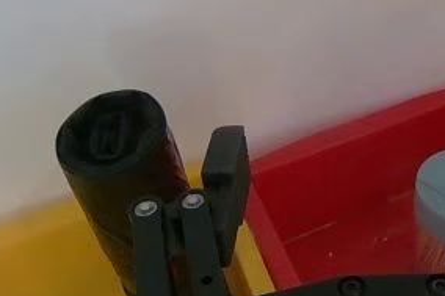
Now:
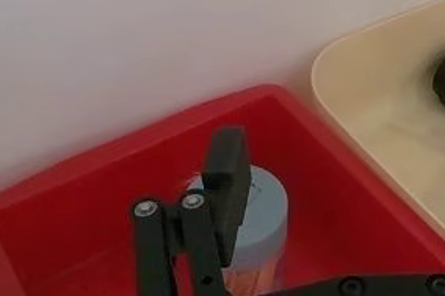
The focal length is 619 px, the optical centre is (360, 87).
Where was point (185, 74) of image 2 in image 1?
[415, 66]
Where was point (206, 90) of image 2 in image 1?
[430, 82]
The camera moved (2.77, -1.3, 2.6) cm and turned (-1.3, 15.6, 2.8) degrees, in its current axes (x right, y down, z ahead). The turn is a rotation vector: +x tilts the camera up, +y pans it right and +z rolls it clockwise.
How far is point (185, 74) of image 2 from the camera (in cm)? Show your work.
In image 1: (415, 66)
Lens distortion: small
Without the rotation = (415, 66) rotated by (1.3, -15.6, -2.8) degrees = (244, 53)
Shift in x = 244 - 185 = 59 px
Pixels from centre = 244 - 360 = -116 px
Depth = (focal length · move right - pixels from centre · move ahead) / shift = (619 · 2.77 - (-116) · 2.6) / 59 = (1714.63 - (-301.6)) / 59 = 2016.23 / 59 = 34.2 cm
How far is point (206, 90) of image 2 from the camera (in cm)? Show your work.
In image 1: (430, 82)
Lens distortion: small
Without the rotation = (430, 82) rotated by (1.3, -15.6, -2.8) degrees = (260, 69)
Shift in x = 260 - 206 = 54 px
Pixels from centre = 260 - 360 = -100 px
Depth = (focal length · move right - pixels from centre · move ahead) / shift = (619 · 2.77 - (-100) · 2.6) / 54 = (1714.63 - (-260)) / 54 = 1974.63 / 54 = 36.6 cm
